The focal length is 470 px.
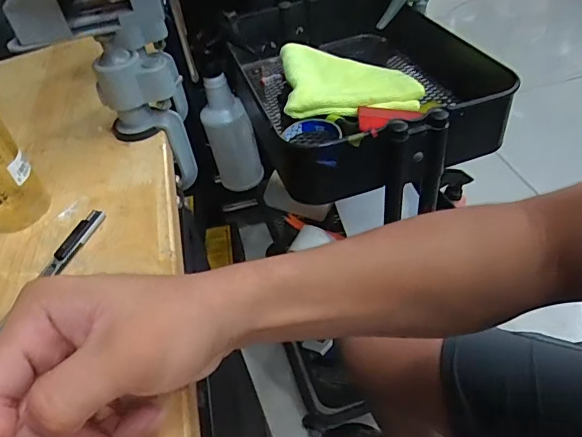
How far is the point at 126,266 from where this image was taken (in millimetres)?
325

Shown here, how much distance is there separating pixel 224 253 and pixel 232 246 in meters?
0.038

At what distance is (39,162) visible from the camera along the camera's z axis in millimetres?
430

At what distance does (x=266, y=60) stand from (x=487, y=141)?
16.52 inches

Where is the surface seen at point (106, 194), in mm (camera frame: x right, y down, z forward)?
(-153, -20, 387)

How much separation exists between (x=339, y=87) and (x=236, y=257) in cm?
73.7

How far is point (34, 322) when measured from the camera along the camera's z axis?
0.198 meters

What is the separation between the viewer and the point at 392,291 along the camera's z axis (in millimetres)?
293

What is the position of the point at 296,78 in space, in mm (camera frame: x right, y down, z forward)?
(7, -207, 697)

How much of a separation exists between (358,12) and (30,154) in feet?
1.946

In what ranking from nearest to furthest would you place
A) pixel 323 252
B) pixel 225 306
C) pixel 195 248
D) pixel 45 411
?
pixel 45 411 → pixel 225 306 → pixel 323 252 → pixel 195 248

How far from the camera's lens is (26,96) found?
1.703 ft

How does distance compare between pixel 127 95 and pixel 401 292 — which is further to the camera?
pixel 127 95

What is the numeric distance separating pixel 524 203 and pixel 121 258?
29.2 cm

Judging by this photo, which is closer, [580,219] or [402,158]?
[580,219]

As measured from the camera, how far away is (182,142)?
1.516 ft

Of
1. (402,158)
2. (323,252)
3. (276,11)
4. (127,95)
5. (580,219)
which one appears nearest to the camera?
(323,252)

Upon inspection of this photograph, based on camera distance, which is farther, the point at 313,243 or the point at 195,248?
the point at 313,243

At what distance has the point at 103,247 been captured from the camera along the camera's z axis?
0.341m

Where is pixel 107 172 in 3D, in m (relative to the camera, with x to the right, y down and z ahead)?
(-0.160, -0.040, 0.408)

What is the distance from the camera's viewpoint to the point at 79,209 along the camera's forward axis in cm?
37.7

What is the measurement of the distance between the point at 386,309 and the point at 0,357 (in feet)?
0.676

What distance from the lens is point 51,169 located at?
1.366 feet
